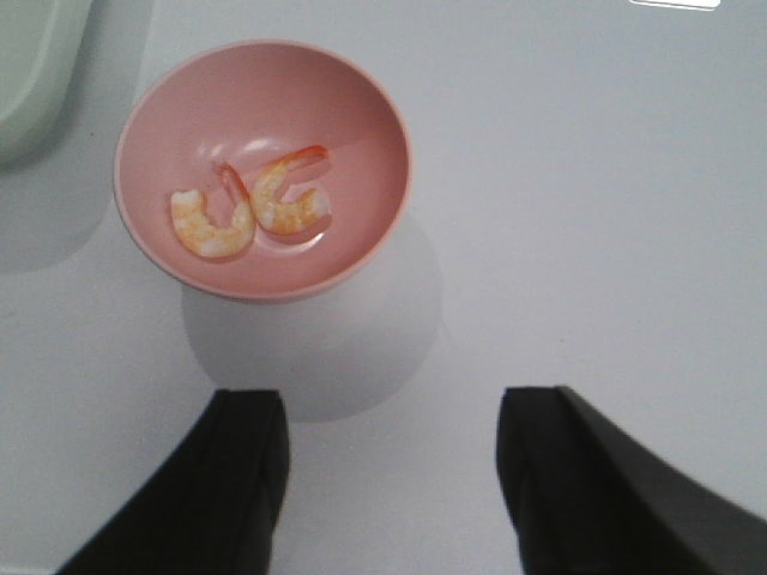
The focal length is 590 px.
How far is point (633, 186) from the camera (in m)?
0.35
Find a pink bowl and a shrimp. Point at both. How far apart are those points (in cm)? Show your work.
Pink bowl: at (243, 104), depth ~ 30.8 cm
Shrimp: at (209, 240), depth ~ 29.7 cm
Gap in the image plane ~ 7.3 cm
Depth gap = 30.8 - 29.7 = 1.1 cm
Distance = sqrt(gap in the image plane**2 + depth gap**2) = sqrt(7.3**2 + 1.1**2) = 7.4 cm
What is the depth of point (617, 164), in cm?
35.1
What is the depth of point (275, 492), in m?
0.10
